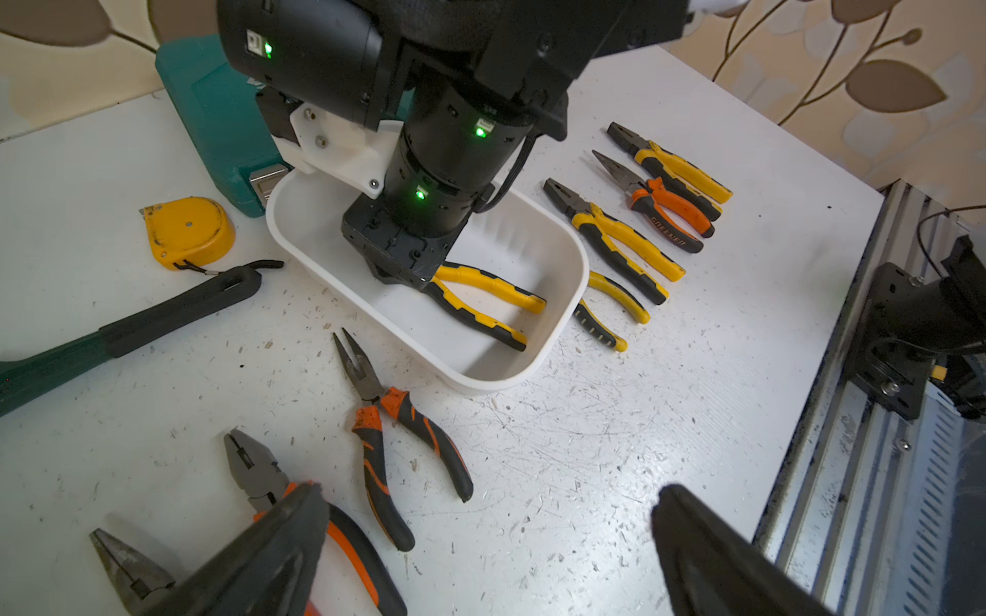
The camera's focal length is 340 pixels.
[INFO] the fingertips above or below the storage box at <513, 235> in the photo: below
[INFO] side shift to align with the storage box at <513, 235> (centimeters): 2 to the right
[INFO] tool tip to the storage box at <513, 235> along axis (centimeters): 27
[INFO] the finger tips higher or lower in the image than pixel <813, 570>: higher
